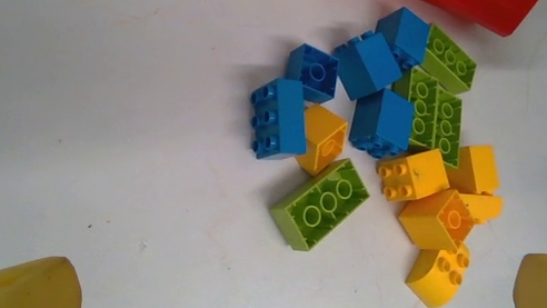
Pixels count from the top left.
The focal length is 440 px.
[request] Would the centre of the photo get closer to the lime green brick at x=415, y=86 if the lime green brick at x=415, y=86 were nudged slightly leftward?
[reply] yes
[request] Wiping the photo from its right edge toward its left edge, which gets reached sooner, the blue brick at x=279, y=111 or the lime green brick at x=415, y=86?
[reply] the lime green brick
